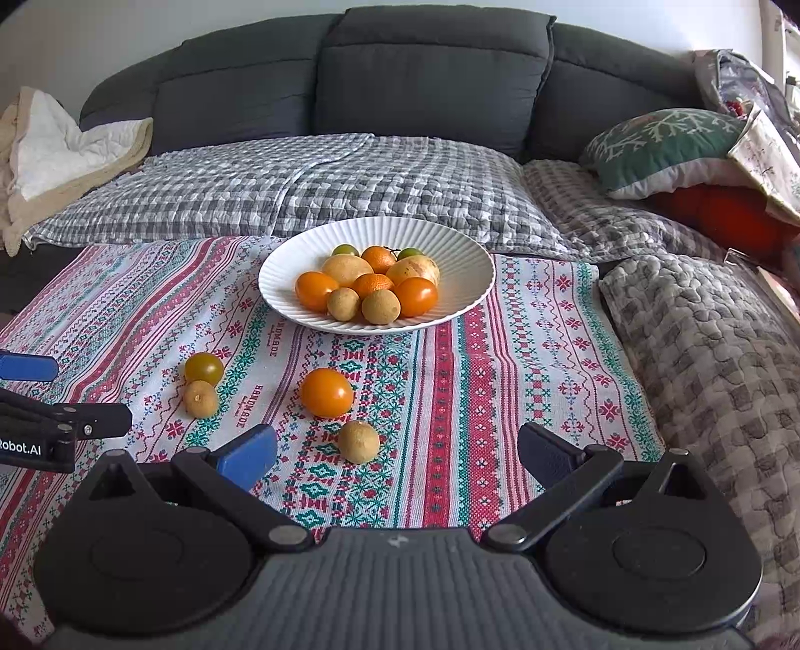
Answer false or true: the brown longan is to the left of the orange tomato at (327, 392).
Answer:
true
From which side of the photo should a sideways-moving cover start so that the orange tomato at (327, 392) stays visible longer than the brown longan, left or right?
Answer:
left
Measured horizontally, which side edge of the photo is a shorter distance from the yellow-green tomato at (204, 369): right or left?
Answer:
left
